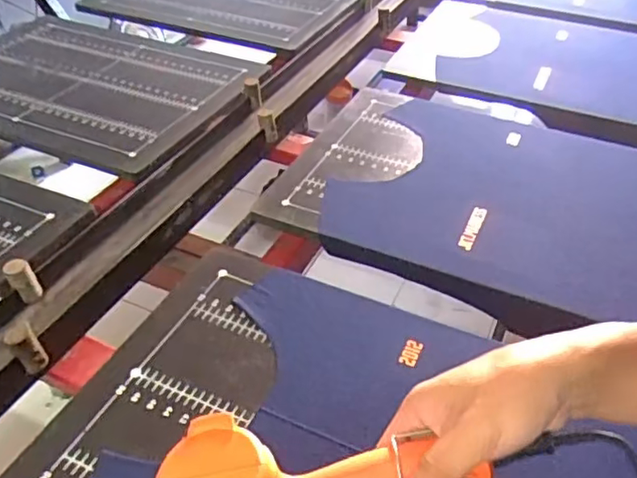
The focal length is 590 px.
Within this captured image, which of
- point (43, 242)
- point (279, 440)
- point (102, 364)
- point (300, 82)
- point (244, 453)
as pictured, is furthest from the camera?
point (300, 82)

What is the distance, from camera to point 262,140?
96.1cm

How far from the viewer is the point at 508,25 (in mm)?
1390

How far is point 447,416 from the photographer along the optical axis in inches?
13.32

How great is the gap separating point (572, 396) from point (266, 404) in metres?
0.35

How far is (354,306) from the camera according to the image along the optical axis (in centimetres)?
70.7

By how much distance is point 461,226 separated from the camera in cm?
82.6

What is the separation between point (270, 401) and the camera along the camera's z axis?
2.026 ft

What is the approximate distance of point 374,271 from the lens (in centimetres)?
81.1

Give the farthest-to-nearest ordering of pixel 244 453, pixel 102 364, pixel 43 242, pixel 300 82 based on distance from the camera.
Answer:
pixel 300 82, pixel 43 242, pixel 102 364, pixel 244 453

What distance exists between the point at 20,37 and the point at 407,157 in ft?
3.18

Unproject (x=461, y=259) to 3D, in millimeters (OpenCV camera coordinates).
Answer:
(189, 27, 759)

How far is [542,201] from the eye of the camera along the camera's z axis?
846mm

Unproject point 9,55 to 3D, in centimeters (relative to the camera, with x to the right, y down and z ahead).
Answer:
(-64.4, -38.8, 129.0)

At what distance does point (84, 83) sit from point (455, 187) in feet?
2.44

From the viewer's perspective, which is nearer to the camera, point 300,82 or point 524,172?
point 524,172

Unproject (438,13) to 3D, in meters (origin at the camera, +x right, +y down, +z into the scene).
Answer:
(0.304, -0.570, 1.438)

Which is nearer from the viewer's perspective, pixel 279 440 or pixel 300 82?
pixel 279 440

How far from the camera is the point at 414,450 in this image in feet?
1.14

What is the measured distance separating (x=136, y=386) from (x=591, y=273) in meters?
0.55

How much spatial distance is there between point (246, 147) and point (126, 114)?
0.34 meters

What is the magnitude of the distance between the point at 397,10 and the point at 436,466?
128.2 centimetres

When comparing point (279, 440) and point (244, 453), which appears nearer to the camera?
point (244, 453)
